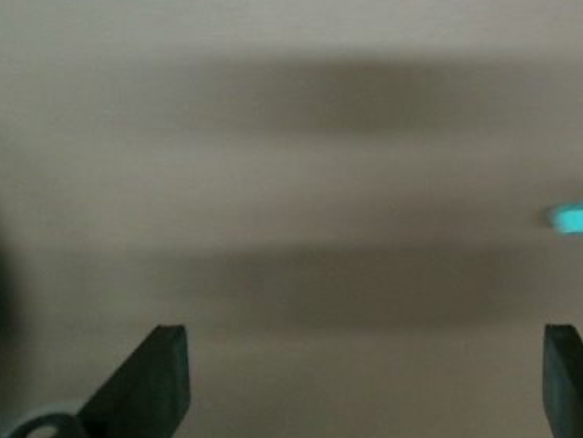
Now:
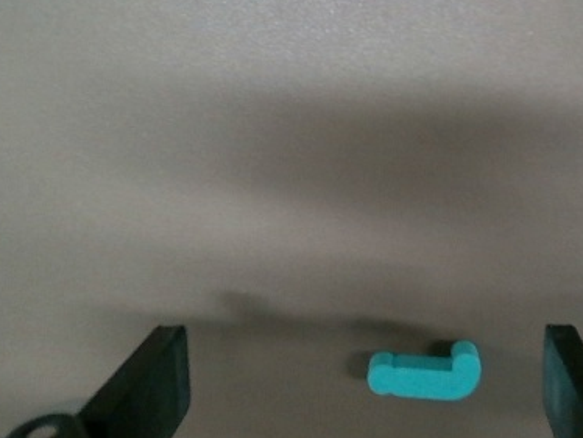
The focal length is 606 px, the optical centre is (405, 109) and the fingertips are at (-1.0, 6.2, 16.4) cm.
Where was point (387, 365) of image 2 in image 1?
[569, 211]
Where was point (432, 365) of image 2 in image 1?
out of view
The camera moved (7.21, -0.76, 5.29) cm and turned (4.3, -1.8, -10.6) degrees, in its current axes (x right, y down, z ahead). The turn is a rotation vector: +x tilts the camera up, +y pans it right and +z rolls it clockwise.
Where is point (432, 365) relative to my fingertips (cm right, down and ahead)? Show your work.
Same point in image 1: out of view, so can't triangulate
Estimated depth ≈ 18.0 cm
Right of the camera = (x - centre x) × depth / focal length = (432 - 405) × 18.0 / 606 = 0.8 cm
Down from the camera = (y - centre y) × depth / focal length = (365 - 109) × 18.0 / 606 = 7.6 cm
From the fingertips = (right, down, depth) - fingertips = (0.8, 7.6, 18.0) - (-1.0, 6.2, 16.4) = (1.8, 1.4, 1.6) cm
Between the fingers? maybe
